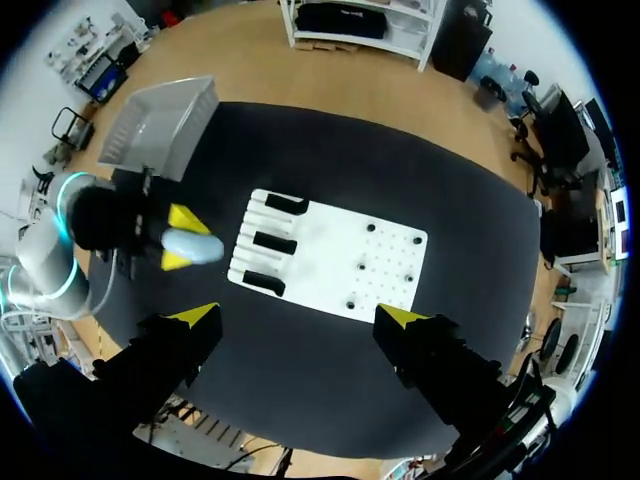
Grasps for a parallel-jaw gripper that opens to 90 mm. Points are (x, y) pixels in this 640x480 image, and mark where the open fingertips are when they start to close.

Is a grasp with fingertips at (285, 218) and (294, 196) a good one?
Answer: Yes

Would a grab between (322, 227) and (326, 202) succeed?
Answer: No

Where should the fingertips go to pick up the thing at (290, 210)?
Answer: [[284, 219], [292, 194]]

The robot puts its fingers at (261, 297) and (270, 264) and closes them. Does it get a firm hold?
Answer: Yes

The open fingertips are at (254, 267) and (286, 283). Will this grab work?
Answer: No

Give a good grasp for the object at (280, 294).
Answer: [[263, 294], [270, 268]]

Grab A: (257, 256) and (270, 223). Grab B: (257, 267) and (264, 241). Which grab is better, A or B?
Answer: A

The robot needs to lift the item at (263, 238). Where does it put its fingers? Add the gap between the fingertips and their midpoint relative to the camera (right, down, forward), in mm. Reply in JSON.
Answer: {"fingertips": [[274, 257], [282, 231]], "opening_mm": 42, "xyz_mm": [-42, 17, 321]}

